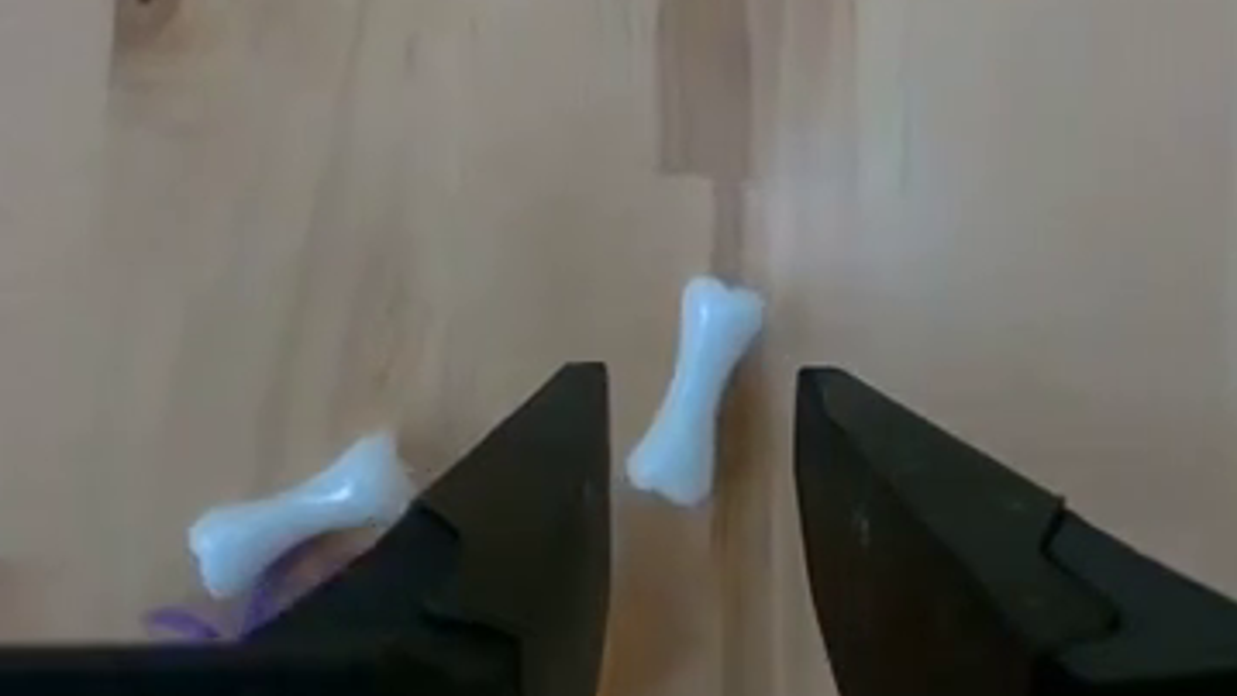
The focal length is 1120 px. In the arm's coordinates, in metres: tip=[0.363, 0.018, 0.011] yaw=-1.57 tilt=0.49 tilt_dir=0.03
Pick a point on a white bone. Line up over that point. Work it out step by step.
White bone: pixel (721, 311)
Going straight down, the gripper lands at: (698, 410)
Error right in the image ≈ 0.002 m
Error up in the image ≈ 0.011 m
Image right, in the arm's axes = (cos(yaw), sin(yaw)) = (cos(-1.57), sin(-1.57)) = (0.001, -1.000)
Image up, in the arm's axes = (-sin(yaw), cos(yaw)) = (1.000, 0.001)
Move = error right × image right + error up × image up = 0.002 × (0.001, -1.000) + 0.011 × (1.000, 0.001) = (0.011, -0.002) m
Target = tip + move = (0.363, 0.018) + (0.011, -0.002) = (0.374, 0.016) m
Length of the move = √(0.011² + (-0.002)²) = 0.011 m
Lined up to begin with (within 0.02 m)? 0.011 < 0.02, so yes
